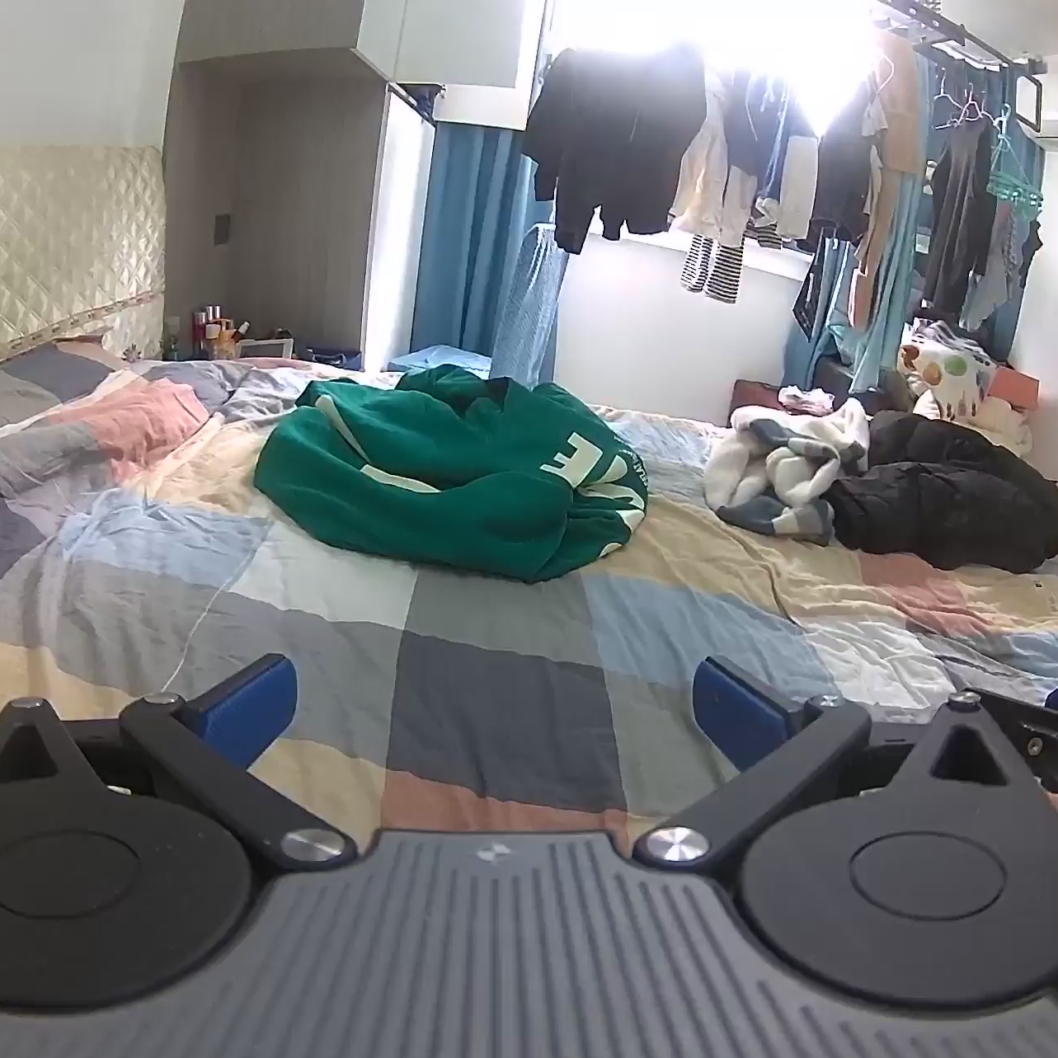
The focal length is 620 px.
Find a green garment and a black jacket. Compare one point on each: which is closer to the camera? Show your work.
Green garment: at (453, 467), depth ≈ 80.0 cm
Black jacket: at (613, 124), depth ≈ 147.8 cm
Comparison: 80.0 < 147.8
Answer: green garment
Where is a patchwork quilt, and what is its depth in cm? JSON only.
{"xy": [96, 552], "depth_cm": 60.0}
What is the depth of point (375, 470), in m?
0.838
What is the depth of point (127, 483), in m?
0.756
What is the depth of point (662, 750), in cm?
47.9
